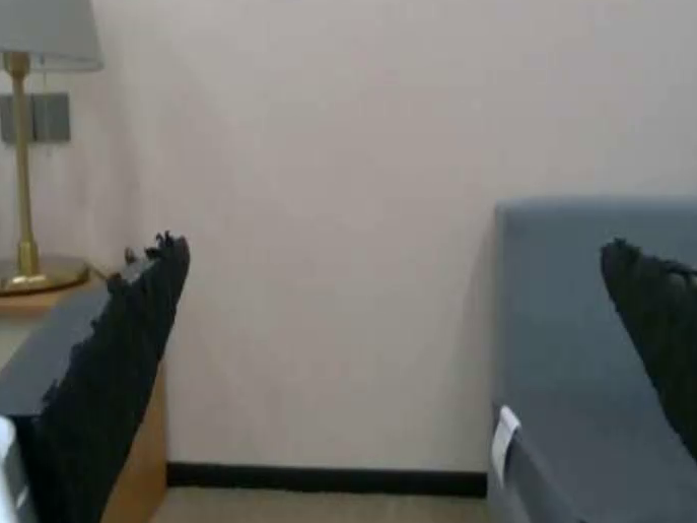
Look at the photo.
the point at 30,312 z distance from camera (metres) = 0.9
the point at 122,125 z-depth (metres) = 1.2
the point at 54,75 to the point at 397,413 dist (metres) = 1.1
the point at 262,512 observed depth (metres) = 1.2
